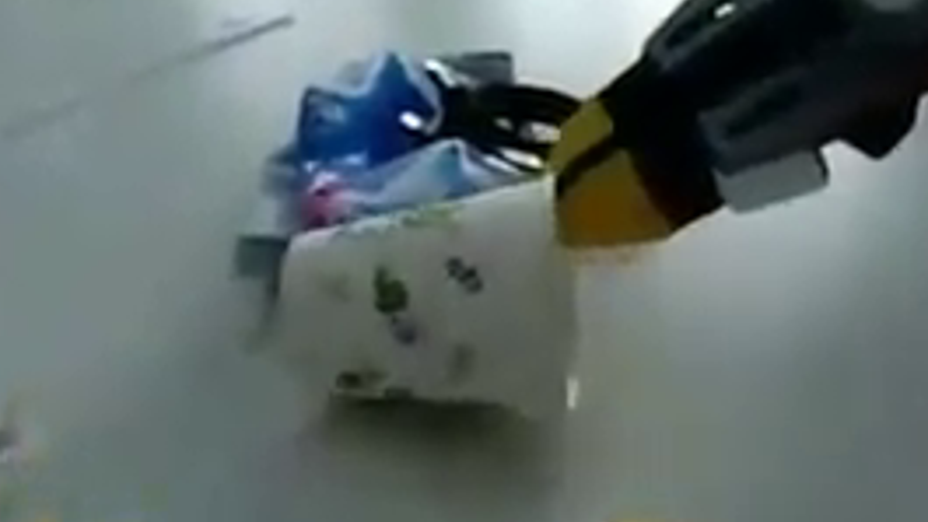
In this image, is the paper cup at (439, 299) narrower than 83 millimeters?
yes
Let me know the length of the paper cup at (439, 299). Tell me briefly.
around 86 millimeters
